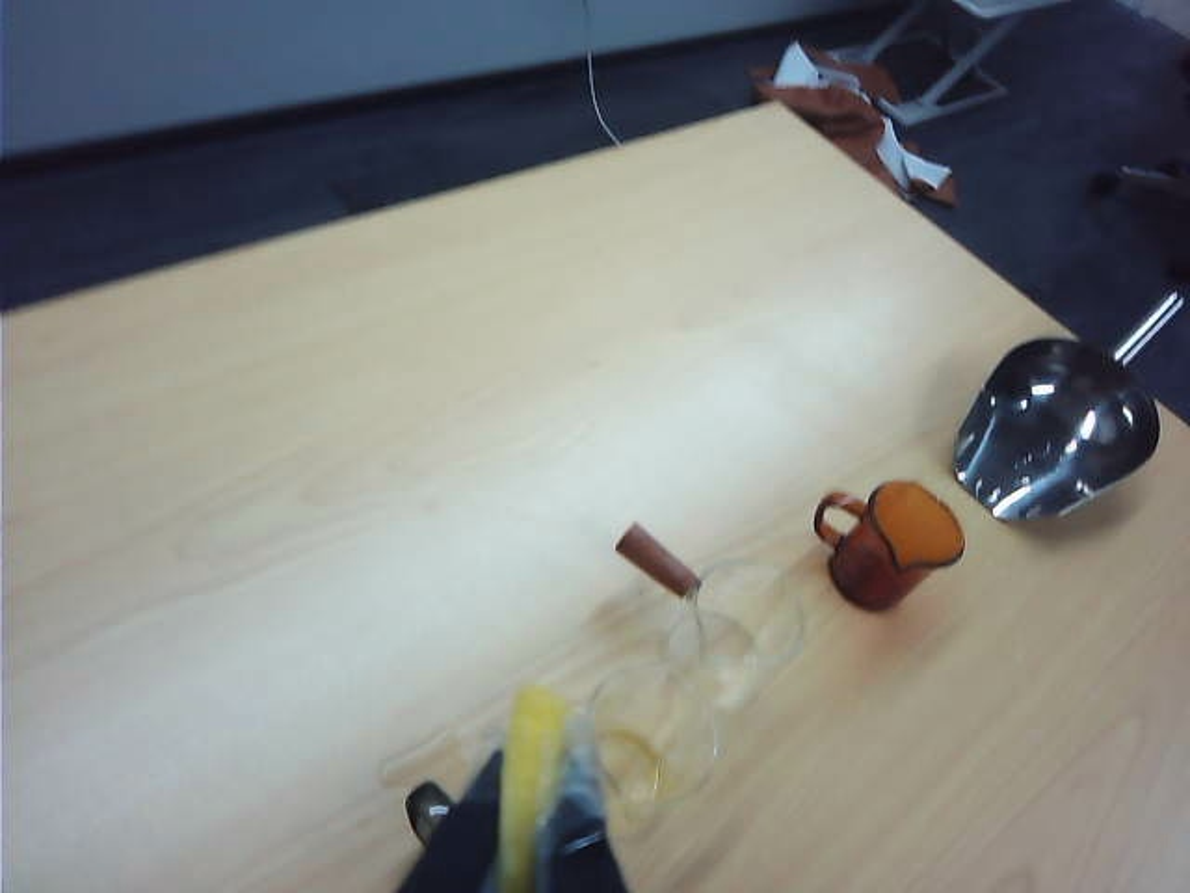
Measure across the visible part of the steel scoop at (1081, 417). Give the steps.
Actual span ~ 12.9 cm
Edges: (1054, 337), (1106, 490)
Span in pixels = sqrt((1106 - 1054)**2 + (490 - 337)**2) = 162 px
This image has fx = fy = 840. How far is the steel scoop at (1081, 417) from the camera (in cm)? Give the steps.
Depth = focal length * actual span / span in pixels = 840 * 12.9 / 162 = 66.9 cm
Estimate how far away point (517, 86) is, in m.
2.233
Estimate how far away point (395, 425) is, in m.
0.506
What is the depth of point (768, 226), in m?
0.747
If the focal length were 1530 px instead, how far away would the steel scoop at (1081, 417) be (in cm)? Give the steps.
Depth = focal length * actual span / span in pixels = 1530 * 12.9 / 162 = 121.8 cm
